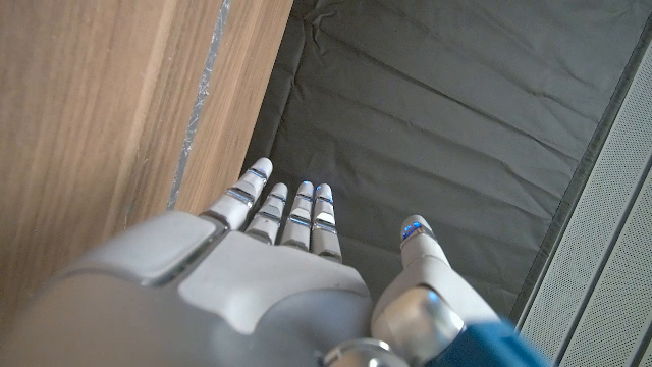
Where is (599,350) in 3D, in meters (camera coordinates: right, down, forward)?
(1.121, 0.608, 0.950)

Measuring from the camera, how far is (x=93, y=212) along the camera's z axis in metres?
0.166

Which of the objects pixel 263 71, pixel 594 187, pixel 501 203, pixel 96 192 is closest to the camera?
pixel 96 192

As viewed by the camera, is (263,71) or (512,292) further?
(512,292)

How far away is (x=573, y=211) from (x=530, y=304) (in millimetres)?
512

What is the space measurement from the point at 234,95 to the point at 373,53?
330 millimetres

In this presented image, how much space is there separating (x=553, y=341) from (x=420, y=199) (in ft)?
3.953

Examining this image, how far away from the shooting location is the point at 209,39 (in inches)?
9.23

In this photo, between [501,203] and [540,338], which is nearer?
[501,203]

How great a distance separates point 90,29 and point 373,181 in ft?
1.595

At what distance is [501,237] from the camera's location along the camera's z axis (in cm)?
59.7

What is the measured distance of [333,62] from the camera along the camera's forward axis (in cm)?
50.6

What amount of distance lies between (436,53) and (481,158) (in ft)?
0.842

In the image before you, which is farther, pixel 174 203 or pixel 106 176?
pixel 174 203

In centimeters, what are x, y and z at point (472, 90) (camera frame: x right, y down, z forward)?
(33.9, -22.3, 54.2)

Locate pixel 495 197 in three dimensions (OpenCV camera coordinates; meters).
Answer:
(0.423, 0.013, 0.581)

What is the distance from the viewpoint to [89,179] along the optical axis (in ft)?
0.508

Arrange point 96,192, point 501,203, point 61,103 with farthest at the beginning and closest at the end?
point 501,203, point 96,192, point 61,103

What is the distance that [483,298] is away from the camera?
614mm

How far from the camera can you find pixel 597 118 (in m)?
0.581

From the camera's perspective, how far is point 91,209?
16.4 centimetres

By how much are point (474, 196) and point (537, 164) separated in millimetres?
181

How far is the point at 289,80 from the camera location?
502 millimetres
